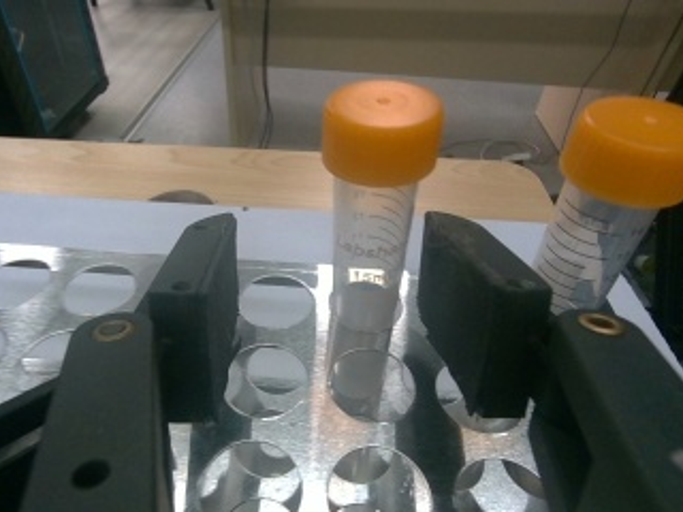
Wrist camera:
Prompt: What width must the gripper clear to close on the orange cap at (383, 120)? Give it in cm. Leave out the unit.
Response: 2.0

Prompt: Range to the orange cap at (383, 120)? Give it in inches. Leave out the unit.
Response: 3.0

